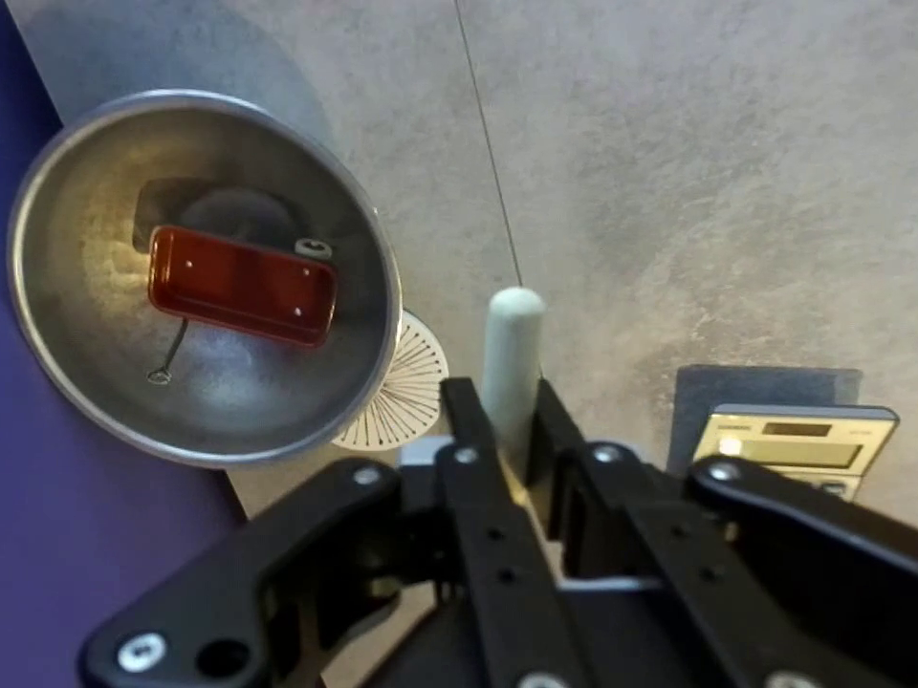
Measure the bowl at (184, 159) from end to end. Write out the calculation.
Actual size ≈ 19.4 cm
Edge pixels: (29, 172), (375, 390)
Size in the image = √((375 − 29)² + (390 − 172)²) = 409 px
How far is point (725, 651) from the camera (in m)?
0.074
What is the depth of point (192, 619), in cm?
8.8
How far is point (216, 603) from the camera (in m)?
0.091
